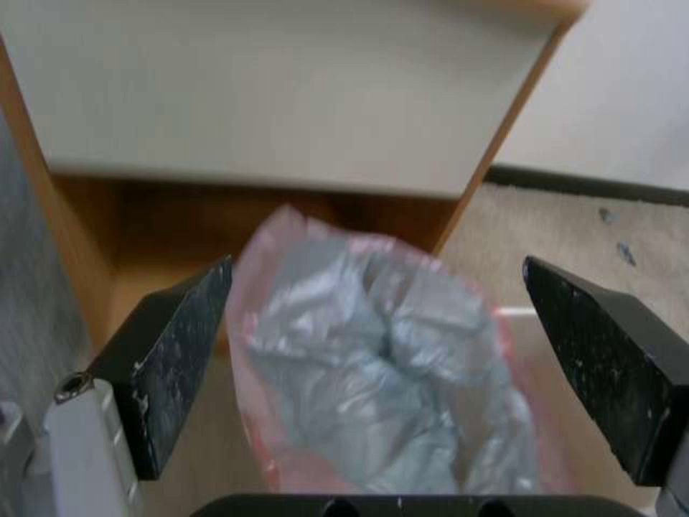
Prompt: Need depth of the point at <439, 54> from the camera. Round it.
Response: 10 in

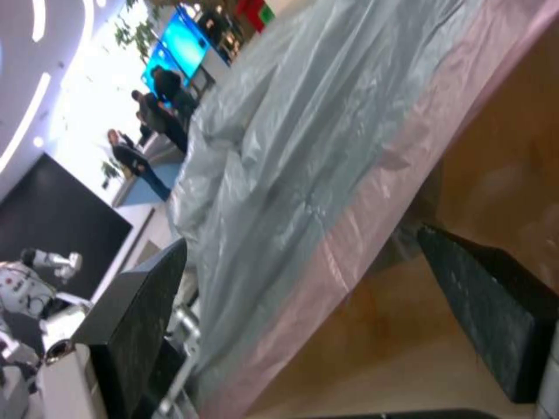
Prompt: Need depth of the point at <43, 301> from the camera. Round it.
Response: 81 in

